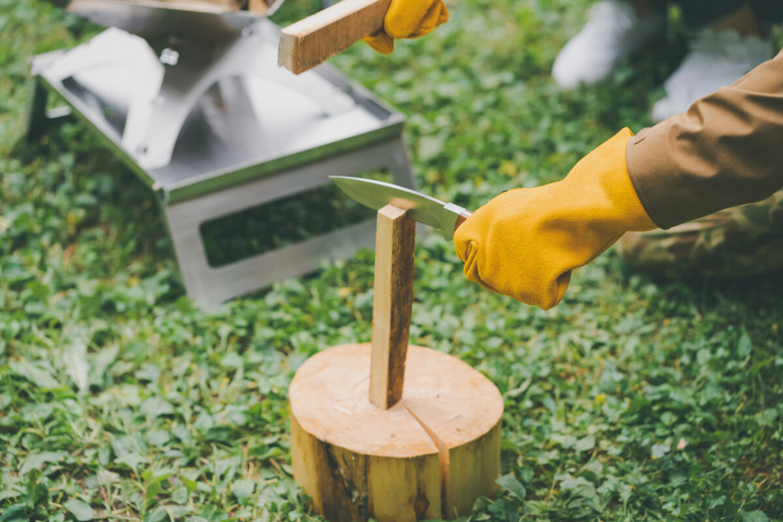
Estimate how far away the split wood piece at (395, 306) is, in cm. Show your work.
Opposite edges: (397, 207), (388, 407)
True size: about 16.2 cm
Apparent size = sqrt((397 - 388)^2 + (407 - 207)^2) = 200 px
Focal length: about 1750 px
Distance = focal length * true size / apparent size = 1750 * 16.2 / 200 = 141.8 cm
